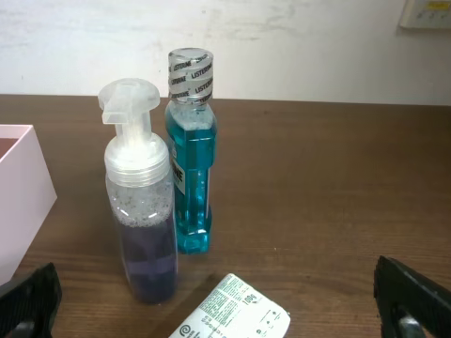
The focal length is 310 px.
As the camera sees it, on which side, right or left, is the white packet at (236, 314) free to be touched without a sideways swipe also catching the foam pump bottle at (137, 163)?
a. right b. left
a
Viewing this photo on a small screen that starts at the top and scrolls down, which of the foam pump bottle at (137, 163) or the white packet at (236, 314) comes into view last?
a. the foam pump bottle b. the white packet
b
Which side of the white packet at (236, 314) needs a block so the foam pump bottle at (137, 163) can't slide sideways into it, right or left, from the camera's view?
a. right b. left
b
